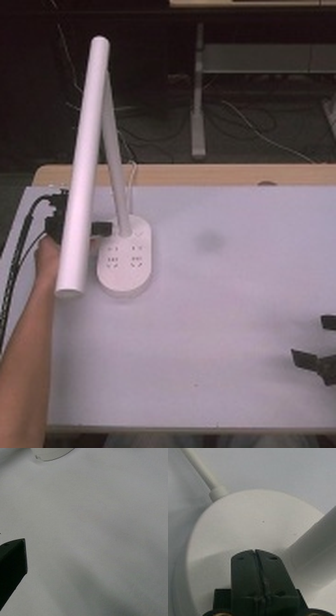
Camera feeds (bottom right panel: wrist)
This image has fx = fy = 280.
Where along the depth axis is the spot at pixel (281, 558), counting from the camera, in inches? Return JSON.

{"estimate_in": 4.2}

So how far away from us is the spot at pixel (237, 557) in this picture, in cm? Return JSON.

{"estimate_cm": 11.1}

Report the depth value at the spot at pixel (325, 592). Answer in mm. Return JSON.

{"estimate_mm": 133}

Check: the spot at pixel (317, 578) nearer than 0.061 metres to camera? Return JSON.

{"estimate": false}

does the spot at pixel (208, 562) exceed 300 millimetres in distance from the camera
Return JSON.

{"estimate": false}

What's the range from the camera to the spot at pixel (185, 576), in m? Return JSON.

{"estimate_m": 0.110}

